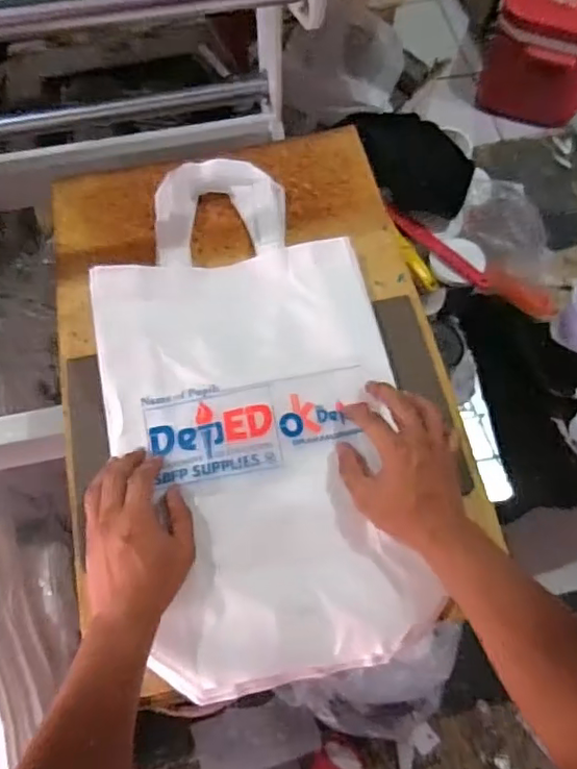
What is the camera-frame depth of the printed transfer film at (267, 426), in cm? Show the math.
Opposite edges: (146, 434), (364, 395)
Actual span parallel to the image plane ≈ 22.1 cm
Apparent span = √((364 - 146)² + (434 - 395)²) = 221 px
Focal length ≈ 600 px
Depth = focal length · actual span / apparent span = 600 · 22.1 / 221 = 60.0 cm
